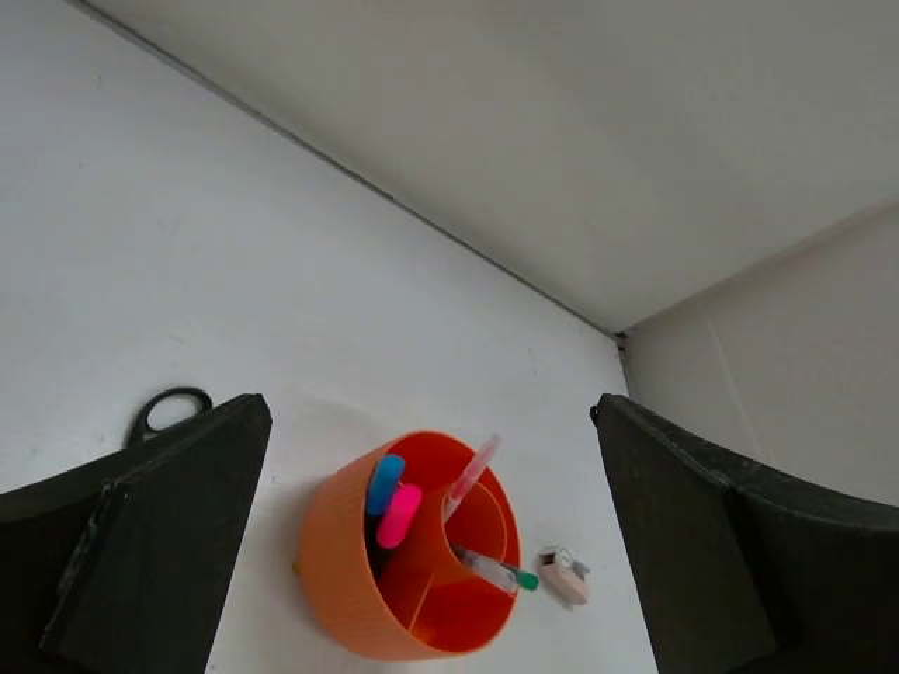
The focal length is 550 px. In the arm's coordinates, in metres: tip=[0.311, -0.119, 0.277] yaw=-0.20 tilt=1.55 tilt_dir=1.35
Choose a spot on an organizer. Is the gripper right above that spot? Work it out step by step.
Organizer: pixel (444, 607)
Spot straight below the gripper: (107, 584)
Offset right in the picture ~ 0.221 m
Offset up in the picture ~ 0.015 m (measured parallel to the ground, though from here the point appears below the landing spot)
Picture right, in the arm's axes = (cos(yaw), sin(yaw)) = (cos(-0.20), sin(-0.20)) = (0.980, -0.199)
Picture up, in the arm's axes = (-sin(yaw), cos(yaw)) = (0.199, 0.980)
Move = offset right * picture right + offset up * picture up = 0.221 * (0.980, -0.199) + 0.015 * (0.199, 0.980) = (0.220, -0.029) m
Goal = tip + move = (0.311, -0.119) + (0.220, -0.029) = (0.531, -0.148) m
Distance to move = sqrt(0.220**2 + (-0.029)**2) = 0.222 m
Lined up (within 0.02 m)? 0.222 >= 0.02, so no
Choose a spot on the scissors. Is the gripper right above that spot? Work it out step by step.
Scissors: pixel (138, 428)
Spot straight below the gripper: (107, 584)
Offset right in the picture ~ -0.015 m (measured parallel to the ground, though from here the point appears right of the landing spot)
Offset up in the picture ~ 0.090 m
Picture right, in the arm's axes = (cos(yaw), sin(yaw)) = (cos(-0.20), sin(-0.20)) = (0.980, -0.199)
Picture up, in the arm's axes = (-sin(yaw), cos(yaw)) = (0.199, 0.980)
Move = offset right * picture right + offset up * picture up = -0.015 * (0.980, -0.199) + 0.090 * (0.199, 0.980) = (0.003, 0.091) m
Goal = tip + move = (0.311, -0.119) + (0.003, 0.091) = (0.314, -0.028) m
Distance to move = sqrt(0.003**2 + 0.091**2) = 0.091 m
Lined up (within 0.02 m)? 0.091 >= 0.02, so no
